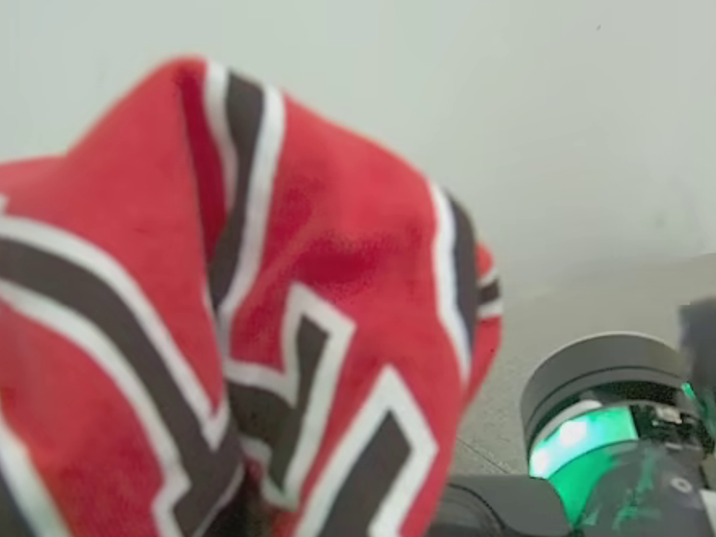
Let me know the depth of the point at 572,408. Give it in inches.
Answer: About 7 in.
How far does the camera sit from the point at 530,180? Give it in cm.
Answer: About 108 cm.
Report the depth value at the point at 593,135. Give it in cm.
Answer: About 113 cm.
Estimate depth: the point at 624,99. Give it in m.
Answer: About 1.15 m.
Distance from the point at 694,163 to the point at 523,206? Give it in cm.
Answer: About 41 cm.
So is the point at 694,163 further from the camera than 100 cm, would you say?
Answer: Yes.
